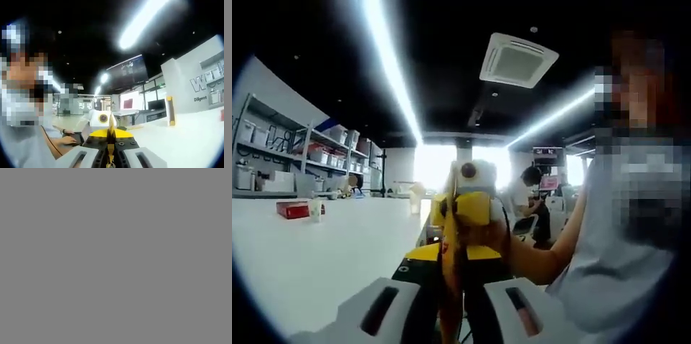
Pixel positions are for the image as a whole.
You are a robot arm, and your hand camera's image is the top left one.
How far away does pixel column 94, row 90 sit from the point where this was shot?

It's roughly 511.5 centimetres from the lens.

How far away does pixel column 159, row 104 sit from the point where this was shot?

It's roughly 291.3 centimetres from the lens.

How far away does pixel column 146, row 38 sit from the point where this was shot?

It's roughly 184.4 centimetres from the lens.

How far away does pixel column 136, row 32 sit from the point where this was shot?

It's roughly 146.7 centimetres from the lens.

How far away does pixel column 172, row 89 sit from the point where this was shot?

It's roughly 220.5 centimetres from the lens.

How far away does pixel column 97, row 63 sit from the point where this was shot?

It's roughly 298.4 centimetres from the lens.

